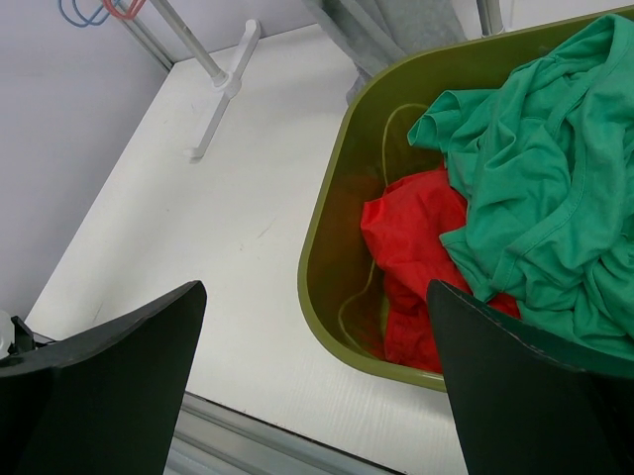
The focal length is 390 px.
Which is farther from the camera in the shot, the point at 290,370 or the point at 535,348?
the point at 290,370

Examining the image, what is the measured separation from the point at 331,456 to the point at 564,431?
0.35 m

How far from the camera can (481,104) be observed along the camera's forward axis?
1.099 ft

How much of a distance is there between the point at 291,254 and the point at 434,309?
0.38 metres

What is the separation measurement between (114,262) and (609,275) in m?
0.71

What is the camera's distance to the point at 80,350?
0.261 ft

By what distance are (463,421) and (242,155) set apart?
2.028 feet

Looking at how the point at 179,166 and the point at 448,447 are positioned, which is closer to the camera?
the point at 448,447

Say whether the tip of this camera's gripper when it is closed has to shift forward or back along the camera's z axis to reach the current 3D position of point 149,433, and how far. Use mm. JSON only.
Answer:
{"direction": "back", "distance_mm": 48}

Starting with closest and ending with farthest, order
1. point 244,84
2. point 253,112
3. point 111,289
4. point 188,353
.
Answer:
point 188,353, point 111,289, point 253,112, point 244,84

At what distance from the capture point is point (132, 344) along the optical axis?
0.09m

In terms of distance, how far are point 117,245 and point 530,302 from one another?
0.69 meters

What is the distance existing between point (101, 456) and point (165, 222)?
643mm

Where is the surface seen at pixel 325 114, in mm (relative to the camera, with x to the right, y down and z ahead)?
(12, -208, 626)

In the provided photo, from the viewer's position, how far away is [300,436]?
399 mm

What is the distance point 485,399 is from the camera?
9.8 centimetres

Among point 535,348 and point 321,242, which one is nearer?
point 535,348

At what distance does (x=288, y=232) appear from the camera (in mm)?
539

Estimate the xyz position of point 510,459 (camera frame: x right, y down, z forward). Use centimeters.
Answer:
(4.3, 4.9, 8.6)

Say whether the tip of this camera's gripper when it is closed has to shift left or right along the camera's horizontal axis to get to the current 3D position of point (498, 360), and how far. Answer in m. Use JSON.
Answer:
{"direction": "right", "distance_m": 0.044}

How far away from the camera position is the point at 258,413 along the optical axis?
1.411 ft

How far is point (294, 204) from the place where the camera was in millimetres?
559

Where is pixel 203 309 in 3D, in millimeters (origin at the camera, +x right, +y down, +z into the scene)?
(-44, 26, 149)

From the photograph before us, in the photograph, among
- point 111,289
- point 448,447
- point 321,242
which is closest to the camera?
point 321,242

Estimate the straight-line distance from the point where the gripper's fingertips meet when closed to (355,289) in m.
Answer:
0.20

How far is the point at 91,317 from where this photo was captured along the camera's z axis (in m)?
0.65

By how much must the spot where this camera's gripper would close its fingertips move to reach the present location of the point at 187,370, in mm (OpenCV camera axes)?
(-43, 26, -19)
